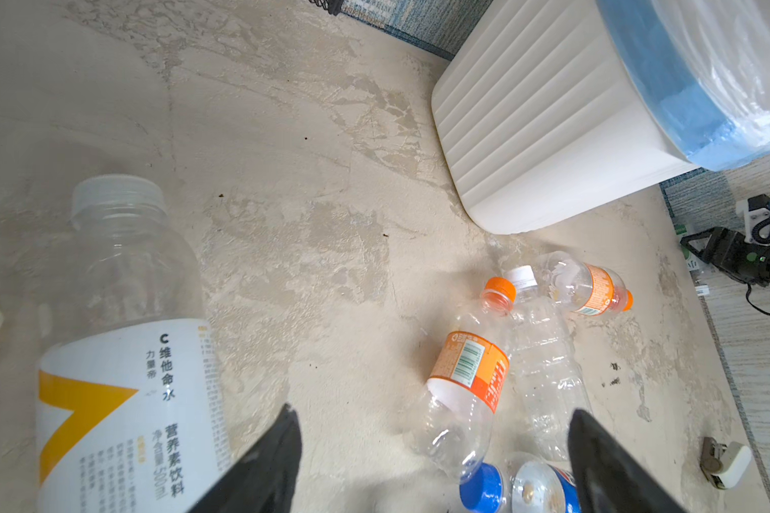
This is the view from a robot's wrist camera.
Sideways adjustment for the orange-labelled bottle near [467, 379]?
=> Right by 2.7 cm
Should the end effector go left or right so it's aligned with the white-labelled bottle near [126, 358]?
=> Left
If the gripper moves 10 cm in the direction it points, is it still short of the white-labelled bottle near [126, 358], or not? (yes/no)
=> No
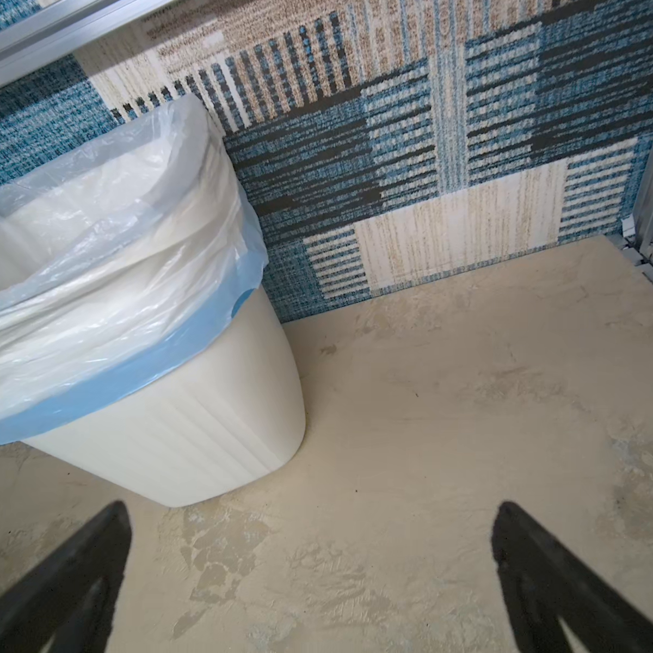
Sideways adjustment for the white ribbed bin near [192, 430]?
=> Left by 9.5 cm
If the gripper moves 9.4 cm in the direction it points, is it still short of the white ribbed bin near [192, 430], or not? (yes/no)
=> Yes
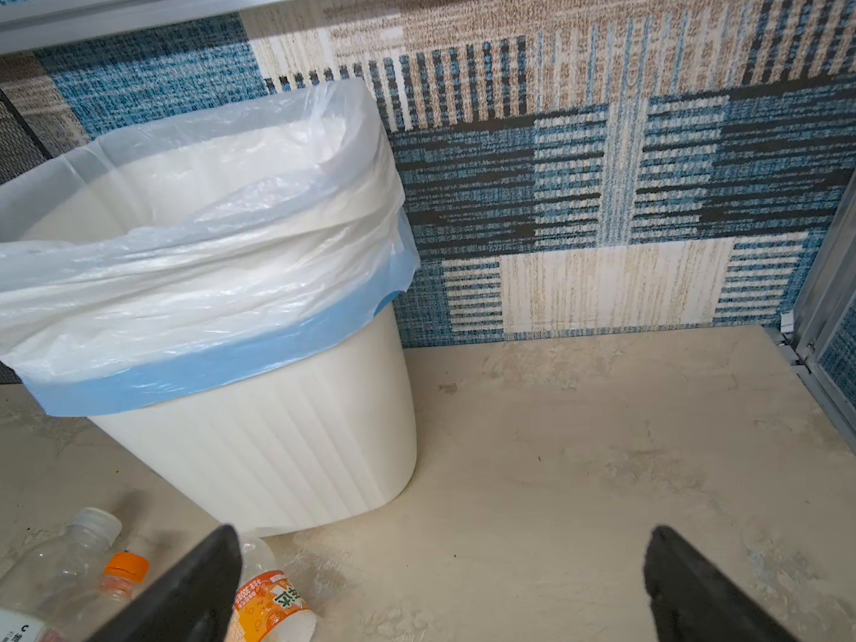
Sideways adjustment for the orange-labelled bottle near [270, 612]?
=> Left by 12.0 cm
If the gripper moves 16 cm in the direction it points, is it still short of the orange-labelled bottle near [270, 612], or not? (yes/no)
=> No
